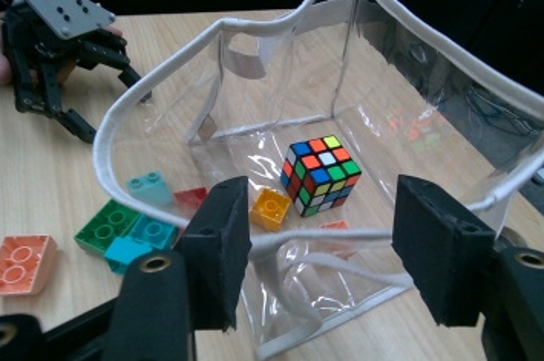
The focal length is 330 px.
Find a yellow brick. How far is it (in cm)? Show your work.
Position in the image: (270, 208)
Edge pixels: (261, 226), (278, 191)
Span in the image = sqrt((278 - 261)^2 + (226 - 191)^2) = 39 px
Actual span ≈ 3.8 cm
Depth = focal length * actual span / span in the image = 330 * 3.8 / 39 = 32.2 cm
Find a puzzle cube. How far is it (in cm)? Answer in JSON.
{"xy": [322, 175], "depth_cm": 31.8}
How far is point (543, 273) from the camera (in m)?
0.061
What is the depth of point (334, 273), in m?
0.321
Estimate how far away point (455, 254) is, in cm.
7.1
